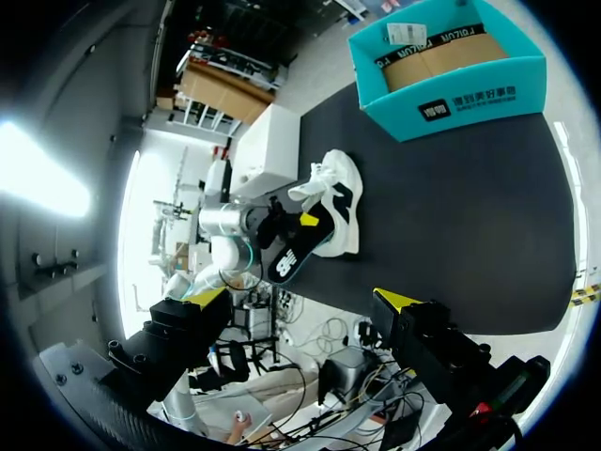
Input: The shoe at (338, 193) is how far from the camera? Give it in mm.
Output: The depth is 469 millimetres.
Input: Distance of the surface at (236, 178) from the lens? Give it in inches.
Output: Maybe 36.9 inches.
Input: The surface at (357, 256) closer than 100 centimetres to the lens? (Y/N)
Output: Y
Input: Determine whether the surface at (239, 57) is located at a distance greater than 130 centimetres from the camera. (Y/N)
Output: Y
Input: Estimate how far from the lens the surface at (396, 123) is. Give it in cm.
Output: 33.5 centimetres, roughly.
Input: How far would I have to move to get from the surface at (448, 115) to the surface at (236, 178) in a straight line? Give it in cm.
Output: The distance is about 90.9 centimetres.
